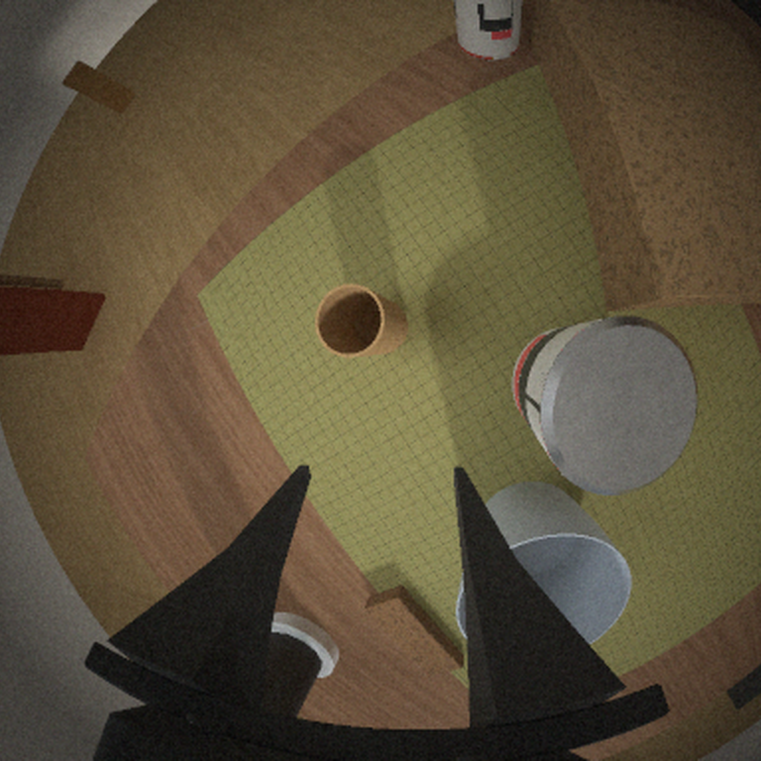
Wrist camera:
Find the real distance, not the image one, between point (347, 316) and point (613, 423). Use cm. 16.8
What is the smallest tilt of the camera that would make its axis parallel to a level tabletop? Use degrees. 74
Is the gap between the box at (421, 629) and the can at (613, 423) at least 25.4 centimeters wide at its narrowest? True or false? False.
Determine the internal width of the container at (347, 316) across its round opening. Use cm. 3.5
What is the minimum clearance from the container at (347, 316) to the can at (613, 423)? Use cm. 7.6
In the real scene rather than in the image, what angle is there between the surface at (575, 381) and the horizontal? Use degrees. 0
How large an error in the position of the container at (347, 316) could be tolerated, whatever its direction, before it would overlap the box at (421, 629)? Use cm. 19.1
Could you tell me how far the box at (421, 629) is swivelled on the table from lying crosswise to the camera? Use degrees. 56
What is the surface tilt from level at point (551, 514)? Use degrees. 86
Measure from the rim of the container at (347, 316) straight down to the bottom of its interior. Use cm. 6.0
